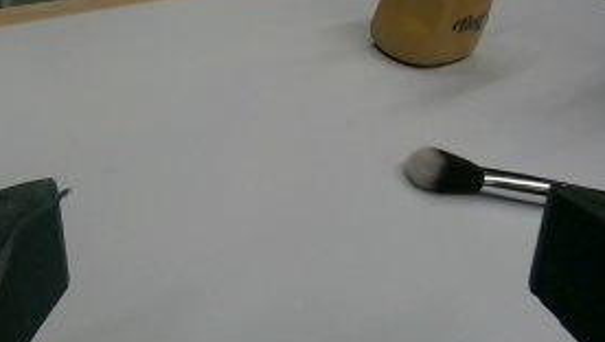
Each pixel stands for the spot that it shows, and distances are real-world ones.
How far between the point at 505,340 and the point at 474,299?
19 millimetres

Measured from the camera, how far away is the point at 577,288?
86 mm

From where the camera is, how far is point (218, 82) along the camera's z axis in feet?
1.007

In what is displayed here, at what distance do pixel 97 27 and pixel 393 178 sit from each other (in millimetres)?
261

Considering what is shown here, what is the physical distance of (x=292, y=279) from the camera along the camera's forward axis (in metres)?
0.188

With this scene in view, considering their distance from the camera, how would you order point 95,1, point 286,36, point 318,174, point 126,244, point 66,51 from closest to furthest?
point 126,244
point 318,174
point 66,51
point 286,36
point 95,1

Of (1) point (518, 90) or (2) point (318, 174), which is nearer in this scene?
(2) point (318, 174)

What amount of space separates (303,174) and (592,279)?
0.548ft

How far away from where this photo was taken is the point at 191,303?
172 mm

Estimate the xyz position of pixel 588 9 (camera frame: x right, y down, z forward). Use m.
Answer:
(0.287, -0.163, 0.514)

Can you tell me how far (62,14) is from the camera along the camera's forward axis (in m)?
0.370

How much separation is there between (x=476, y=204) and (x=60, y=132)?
21.8 centimetres

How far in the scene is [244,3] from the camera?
433 millimetres

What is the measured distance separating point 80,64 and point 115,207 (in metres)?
0.148

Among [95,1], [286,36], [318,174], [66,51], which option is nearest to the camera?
[318,174]

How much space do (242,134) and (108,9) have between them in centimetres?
21.6

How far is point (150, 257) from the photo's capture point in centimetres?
18.6

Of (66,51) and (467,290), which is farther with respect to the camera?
(66,51)

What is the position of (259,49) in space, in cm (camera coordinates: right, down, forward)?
(-3.3, -9.1, 35.5)

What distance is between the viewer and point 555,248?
0.091m

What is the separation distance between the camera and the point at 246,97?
0.970ft

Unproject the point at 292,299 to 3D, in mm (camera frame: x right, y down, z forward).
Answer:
(-4, 49, 181)

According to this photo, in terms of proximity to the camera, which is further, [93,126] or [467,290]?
[93,126]
